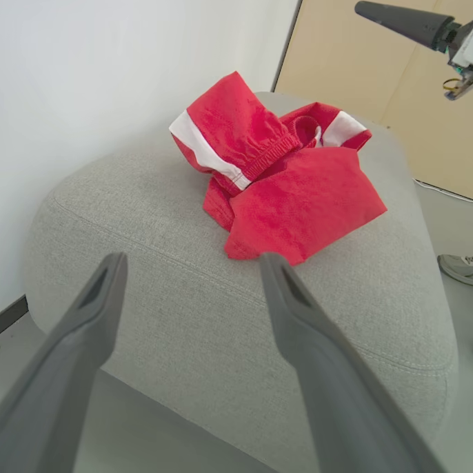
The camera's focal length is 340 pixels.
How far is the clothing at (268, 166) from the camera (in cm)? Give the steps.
Physical size ~ 18.9 cm
Endpoints: (204, 199), (358, 121)
Size in the image = sqrt((358 - 204)**2 + (199 - 121)**2) = 173 px
Depth = focal length * physical size / size in the image = 340 * 18.9 / 173 = 37.1 cm
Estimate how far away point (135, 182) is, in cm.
44.1
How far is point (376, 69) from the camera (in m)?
1.61
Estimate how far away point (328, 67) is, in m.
1.69
